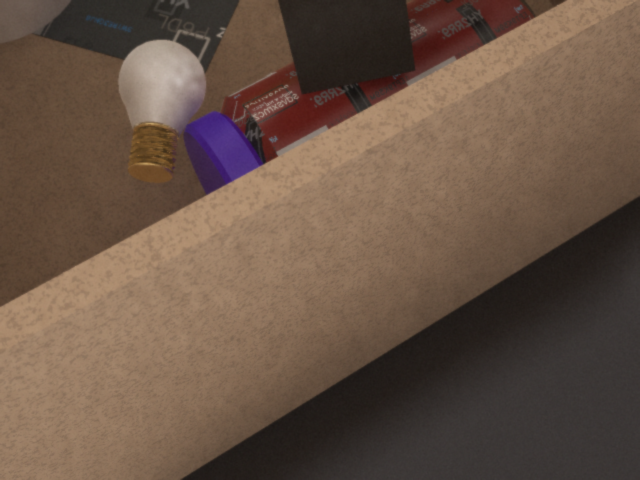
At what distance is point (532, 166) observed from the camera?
0.265 m

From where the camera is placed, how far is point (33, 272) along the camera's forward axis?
0.361m

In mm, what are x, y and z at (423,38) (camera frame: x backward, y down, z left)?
(-329, -74, -38)

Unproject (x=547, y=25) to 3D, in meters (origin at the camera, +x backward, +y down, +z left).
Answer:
(-0.205, -0.049, -0.052)

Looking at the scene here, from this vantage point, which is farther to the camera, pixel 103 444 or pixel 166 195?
pixel 166 195

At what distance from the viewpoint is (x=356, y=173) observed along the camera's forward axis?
19.8 centimetres

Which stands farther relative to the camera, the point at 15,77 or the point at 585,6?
the point at 15,77

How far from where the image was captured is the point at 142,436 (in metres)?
0.263

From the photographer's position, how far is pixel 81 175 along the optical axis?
380mm

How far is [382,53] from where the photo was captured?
1.013ft

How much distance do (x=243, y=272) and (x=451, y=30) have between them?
6.45 inches

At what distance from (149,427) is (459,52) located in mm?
174

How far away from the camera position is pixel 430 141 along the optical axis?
207mm

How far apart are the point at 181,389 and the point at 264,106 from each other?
0.114 m

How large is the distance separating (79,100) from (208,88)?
0.057 meters

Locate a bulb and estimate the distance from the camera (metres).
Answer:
(159, 104), 0.320 metres

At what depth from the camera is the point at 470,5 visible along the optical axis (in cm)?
33.6
